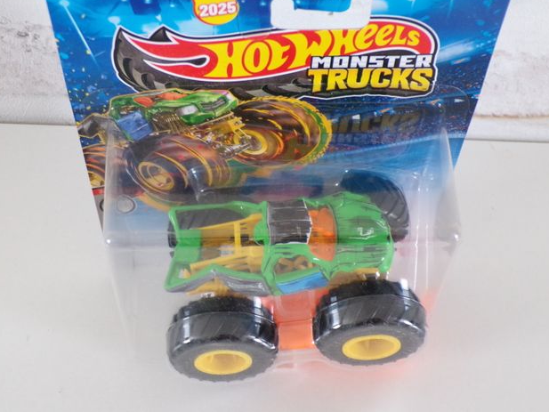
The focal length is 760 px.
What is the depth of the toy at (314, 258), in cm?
27.2
